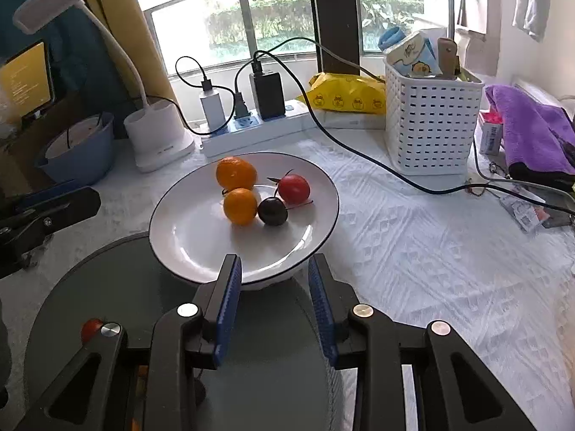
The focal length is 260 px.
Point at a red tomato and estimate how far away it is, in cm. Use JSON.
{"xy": [293, 187], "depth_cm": 24.8}
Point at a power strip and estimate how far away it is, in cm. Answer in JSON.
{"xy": [243, 132], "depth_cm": 36.4}
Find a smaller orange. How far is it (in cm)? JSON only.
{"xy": [238, 203], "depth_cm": 22.9}
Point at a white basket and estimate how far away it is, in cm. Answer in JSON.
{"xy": [432, 116], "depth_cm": 21.9}
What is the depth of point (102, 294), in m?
0.206
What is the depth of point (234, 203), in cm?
23.0
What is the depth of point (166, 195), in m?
0.262
